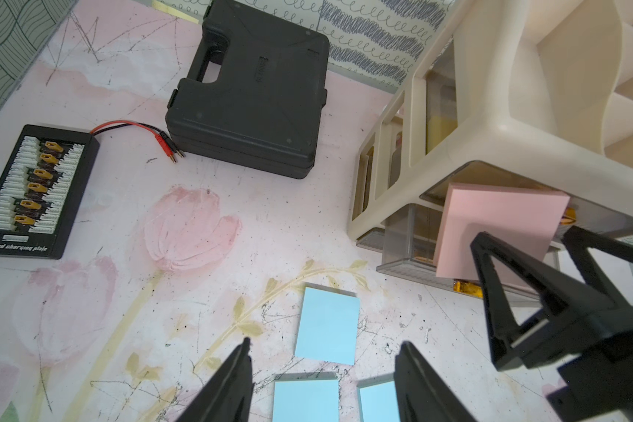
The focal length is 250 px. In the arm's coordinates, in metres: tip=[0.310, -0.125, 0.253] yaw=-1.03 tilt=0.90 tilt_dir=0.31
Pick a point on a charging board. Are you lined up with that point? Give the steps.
Charging board: pixel (31, 188)
Spot straight below the gripper: (270, 338)
Gap right in the image ≈ -0.271 m
Gap up in the image ≈ 0.143 m
Image right, in the arm's axes = (cos(yaw), sin(yaw)) = (cos(-1.03), sin(-1.03)) = (0.515, -0.857)
Image up, in the arm's axes = (-sin(yaw), cos(yaw)) = (0.857, 0.515)
Move = gap right × image right + gap up × image up = -0.271 × (0.515, -0.857) + 0.143 × (0.857, 0.515) = (-0.017, 0.306) m
Goal = tip + move = (0.310, -0.125) + (-0.017, 0.306) = (0.293, 0.181) m
Distance to move = √((-0.017)² + 0.306²) = 0.306 m
Lined up (within 0.02 m)? 0.306 ≥ 0.02, so no
